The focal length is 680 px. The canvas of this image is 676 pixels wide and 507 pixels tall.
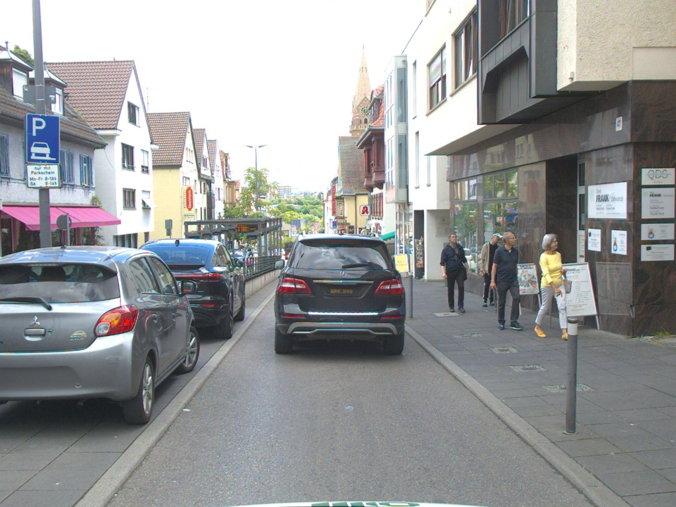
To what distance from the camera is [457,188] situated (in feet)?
75.4

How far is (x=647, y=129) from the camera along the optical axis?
10.1 m

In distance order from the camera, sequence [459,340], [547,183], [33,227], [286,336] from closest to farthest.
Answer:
[286,336]
[459,340]
[547,183]
[33,227]

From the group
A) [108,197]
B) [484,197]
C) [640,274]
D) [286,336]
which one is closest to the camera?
[286,336]

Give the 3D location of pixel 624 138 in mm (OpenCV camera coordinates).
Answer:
(4382, -1678, 10489)

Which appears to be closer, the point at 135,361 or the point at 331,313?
the point at 135,361

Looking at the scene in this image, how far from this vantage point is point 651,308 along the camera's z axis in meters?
10.4

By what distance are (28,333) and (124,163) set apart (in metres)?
39.2

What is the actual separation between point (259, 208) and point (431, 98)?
89.6ft

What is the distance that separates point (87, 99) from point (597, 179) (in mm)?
37099

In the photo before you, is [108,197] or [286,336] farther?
[108,197]

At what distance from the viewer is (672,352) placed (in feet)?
29.2

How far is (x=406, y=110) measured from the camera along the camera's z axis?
33.2 m

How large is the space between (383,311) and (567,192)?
6.61 m

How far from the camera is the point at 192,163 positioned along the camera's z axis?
66625 millimetres

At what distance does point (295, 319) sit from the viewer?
30.2 feet

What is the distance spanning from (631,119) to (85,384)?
8478mm

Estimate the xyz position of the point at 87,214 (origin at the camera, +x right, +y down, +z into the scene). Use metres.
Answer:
(-12.58, -1.87, 34.05)

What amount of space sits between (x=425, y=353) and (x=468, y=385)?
245cm

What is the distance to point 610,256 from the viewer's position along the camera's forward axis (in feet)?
36.4

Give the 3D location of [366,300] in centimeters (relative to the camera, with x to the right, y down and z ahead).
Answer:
(39, 62, 933)

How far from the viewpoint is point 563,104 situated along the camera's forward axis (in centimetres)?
1255

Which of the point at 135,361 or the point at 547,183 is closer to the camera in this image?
the point at 135,361
